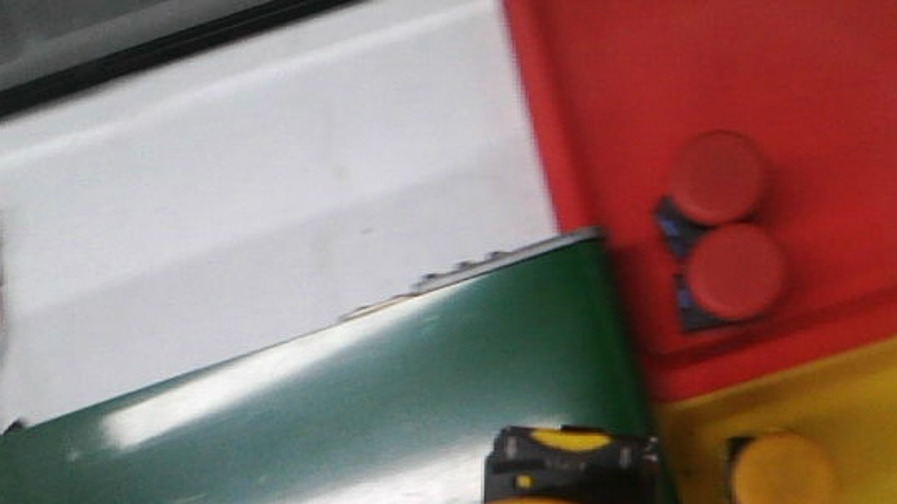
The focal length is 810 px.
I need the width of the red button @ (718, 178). 4cm
